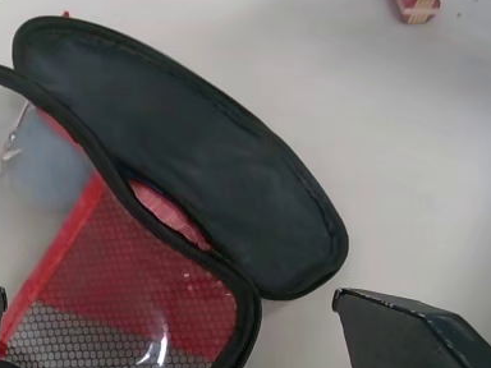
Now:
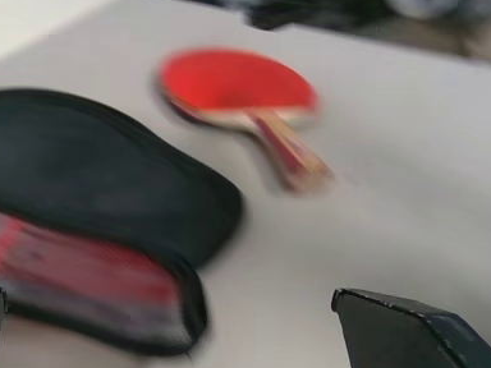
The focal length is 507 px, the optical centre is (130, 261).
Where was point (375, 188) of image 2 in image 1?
[480, 21]
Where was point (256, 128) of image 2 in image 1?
out of view
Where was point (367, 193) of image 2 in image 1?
[472, 24]
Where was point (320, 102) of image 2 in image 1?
out of view
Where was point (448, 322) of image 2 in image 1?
on the gripper
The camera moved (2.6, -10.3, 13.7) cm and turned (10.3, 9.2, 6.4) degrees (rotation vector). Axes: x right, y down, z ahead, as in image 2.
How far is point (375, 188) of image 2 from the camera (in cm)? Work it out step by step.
Match in image 1: (480, 21)
Lens distortion: too large to triangulate
Depth ≈ 38.6 cm
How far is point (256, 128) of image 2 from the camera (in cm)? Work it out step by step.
Match in image 1: out of view, so can't triangulate
Depth ≈ 43.9 cm
